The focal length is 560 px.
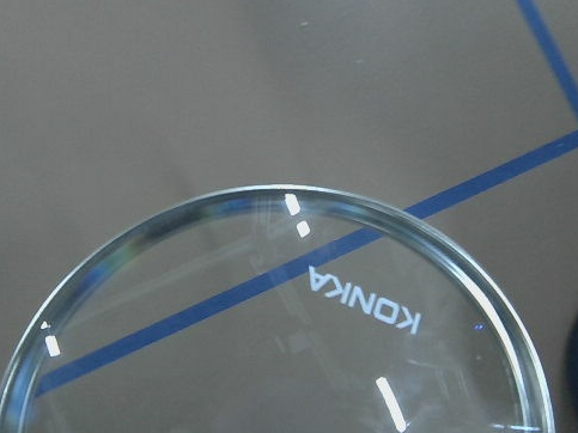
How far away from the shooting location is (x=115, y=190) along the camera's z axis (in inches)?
12.81

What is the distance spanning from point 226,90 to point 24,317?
18.0 cm

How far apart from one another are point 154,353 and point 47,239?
3.65 inches

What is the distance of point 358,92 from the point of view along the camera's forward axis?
1.113 ft

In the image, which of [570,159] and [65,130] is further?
[570,159]

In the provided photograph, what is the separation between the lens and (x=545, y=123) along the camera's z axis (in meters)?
0.349

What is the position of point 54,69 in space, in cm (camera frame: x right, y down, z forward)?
(-14.0, -8.8, 32.3)

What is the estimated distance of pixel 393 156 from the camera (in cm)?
34.1

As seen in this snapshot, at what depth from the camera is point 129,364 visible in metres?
0.323

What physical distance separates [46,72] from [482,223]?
0.278 m

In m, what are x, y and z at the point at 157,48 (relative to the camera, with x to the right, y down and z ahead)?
(-0.079, -0.101, 0.329)

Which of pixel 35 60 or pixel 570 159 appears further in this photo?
pixel 570 159

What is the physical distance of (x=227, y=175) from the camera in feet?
1.089

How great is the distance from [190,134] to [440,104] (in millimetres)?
153

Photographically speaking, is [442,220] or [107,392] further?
[442,220]

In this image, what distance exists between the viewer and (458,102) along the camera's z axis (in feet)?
1.131

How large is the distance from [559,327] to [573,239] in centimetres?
5.4

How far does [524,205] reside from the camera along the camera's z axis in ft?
1.139

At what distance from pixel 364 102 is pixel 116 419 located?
235 millimetres

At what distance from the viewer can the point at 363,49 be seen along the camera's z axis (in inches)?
13.38

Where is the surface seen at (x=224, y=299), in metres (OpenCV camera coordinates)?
(-0.038, 0.049, 0.329)
